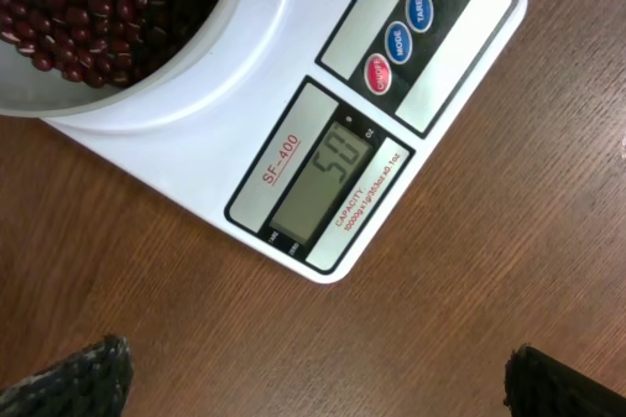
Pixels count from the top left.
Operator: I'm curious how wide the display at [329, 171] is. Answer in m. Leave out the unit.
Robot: 0.019
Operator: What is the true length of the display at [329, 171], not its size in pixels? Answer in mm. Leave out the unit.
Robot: 52
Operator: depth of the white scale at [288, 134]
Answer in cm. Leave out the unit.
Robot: 16.5
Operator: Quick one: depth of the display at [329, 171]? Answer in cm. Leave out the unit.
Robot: 17.1
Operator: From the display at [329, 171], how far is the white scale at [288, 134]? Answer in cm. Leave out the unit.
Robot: 2.3
